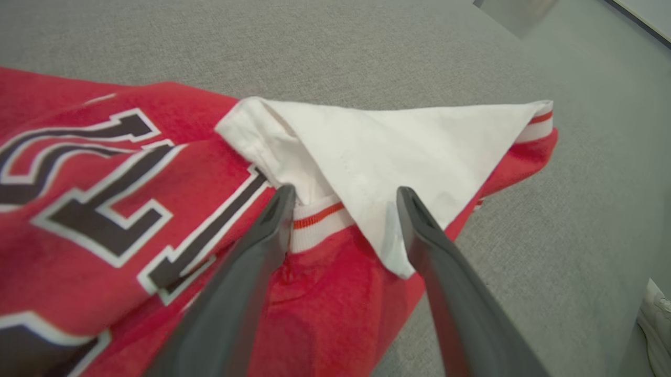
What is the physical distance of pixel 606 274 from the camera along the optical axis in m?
0.19

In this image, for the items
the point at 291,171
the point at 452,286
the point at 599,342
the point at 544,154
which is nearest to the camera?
the point at 452,286

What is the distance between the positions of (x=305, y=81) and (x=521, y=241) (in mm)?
186

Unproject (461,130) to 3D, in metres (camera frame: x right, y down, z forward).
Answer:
(0.064, -0.025, 0.129)

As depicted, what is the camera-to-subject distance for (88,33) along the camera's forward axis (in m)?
0.16

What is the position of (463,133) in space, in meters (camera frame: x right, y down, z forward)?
(0.065, -0.024, 0.129)

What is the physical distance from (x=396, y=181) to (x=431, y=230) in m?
0.04

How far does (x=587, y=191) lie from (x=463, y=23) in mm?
253

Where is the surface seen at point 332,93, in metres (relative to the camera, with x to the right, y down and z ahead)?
(-0.001, -0.062, 0.184)

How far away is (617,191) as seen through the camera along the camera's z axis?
0.799 feet

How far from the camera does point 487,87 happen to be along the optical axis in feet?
0.83

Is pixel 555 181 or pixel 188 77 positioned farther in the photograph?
pixel 555 181

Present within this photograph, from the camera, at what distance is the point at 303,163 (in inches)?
4.04

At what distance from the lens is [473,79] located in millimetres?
254

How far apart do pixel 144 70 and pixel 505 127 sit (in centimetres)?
21.0

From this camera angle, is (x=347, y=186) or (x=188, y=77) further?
(x=188, y=77)

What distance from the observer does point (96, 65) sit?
0.487 ft

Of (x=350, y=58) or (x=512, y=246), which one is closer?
(x=512, y=246)

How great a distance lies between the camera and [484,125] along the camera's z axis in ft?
0.42

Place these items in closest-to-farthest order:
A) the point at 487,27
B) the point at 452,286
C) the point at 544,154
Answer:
the point at 452,286
the point at 544,154
the point at 487,27

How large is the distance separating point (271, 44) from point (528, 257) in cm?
23.9

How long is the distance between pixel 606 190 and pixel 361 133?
28.1 cm

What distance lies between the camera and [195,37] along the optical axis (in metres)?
0.18
